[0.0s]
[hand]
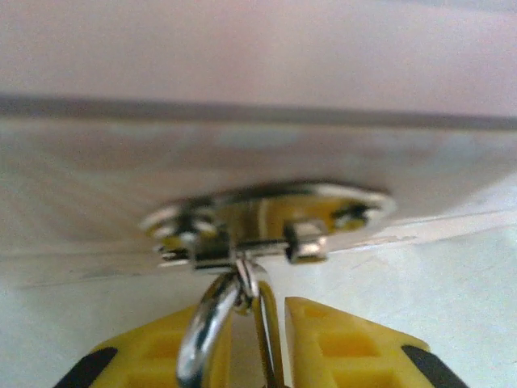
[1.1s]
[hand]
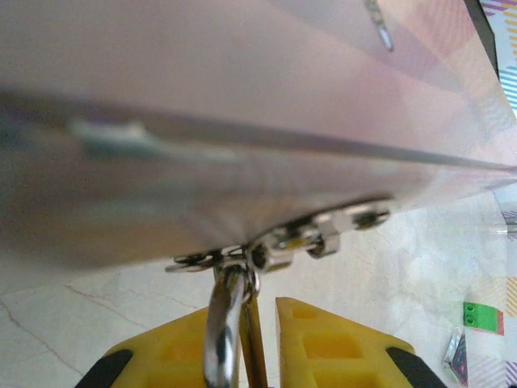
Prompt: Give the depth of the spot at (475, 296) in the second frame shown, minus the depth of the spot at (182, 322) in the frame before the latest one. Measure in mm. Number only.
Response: 404

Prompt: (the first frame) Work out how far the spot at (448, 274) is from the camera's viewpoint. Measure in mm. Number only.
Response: 120

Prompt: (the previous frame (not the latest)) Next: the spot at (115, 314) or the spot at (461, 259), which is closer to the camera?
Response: spot at (115, 314)

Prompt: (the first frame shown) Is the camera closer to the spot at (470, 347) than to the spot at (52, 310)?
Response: no

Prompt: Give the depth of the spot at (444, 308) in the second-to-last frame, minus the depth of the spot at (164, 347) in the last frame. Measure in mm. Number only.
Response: 48

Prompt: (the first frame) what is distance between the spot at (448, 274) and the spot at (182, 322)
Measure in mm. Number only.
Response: 102

